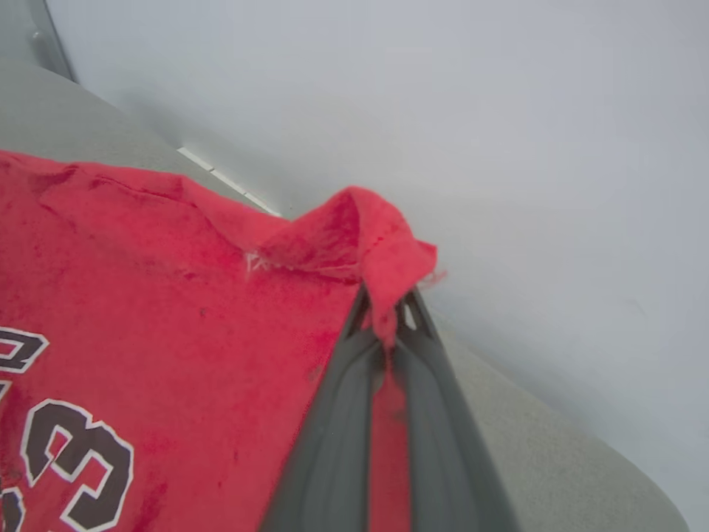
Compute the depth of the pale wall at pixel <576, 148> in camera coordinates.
33.1 cm
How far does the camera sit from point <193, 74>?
59.3 cm
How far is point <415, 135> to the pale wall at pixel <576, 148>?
17.5 cm
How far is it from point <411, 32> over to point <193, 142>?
49.6 cm
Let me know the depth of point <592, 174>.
33.5 cm
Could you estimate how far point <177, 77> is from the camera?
62.0 cm
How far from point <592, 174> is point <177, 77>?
64.7 cm
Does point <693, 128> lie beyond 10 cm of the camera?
yes
